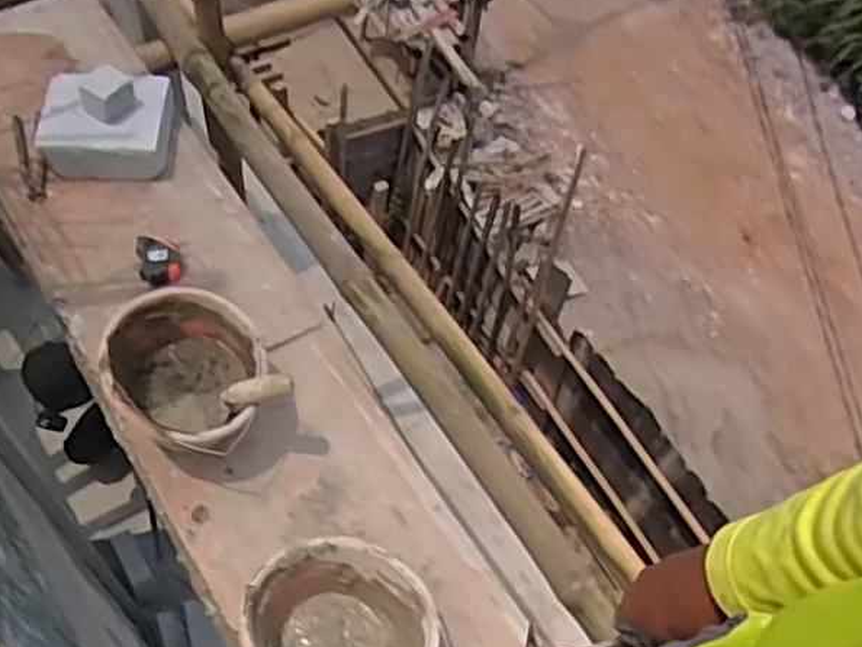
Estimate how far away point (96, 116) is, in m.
1.534
